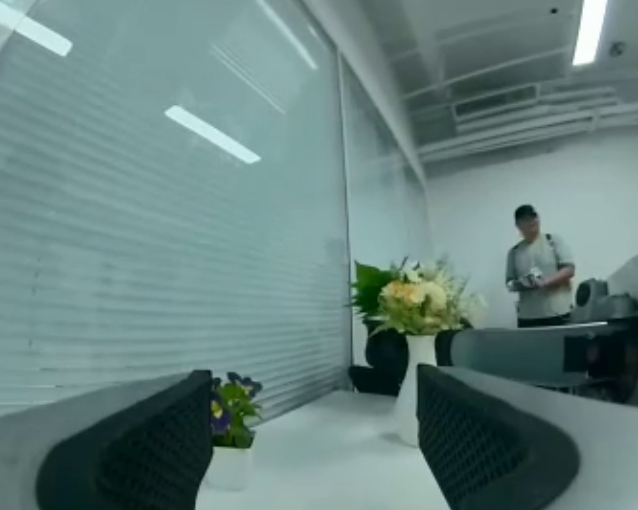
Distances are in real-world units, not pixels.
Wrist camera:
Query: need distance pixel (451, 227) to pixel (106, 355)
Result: Around 3.23 meters, point to point.
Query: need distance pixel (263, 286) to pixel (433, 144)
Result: Around 2.93 meters, point to point.
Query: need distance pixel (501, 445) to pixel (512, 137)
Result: Around 3.41 meters, point to point.
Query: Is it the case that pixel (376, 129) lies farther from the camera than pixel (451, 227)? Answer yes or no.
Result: no
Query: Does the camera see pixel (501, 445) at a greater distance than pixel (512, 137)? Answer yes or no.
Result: no
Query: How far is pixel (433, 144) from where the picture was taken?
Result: 2.91 meters from the camera.
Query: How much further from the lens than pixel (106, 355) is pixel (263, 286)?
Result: Estimated 0.32 meters.
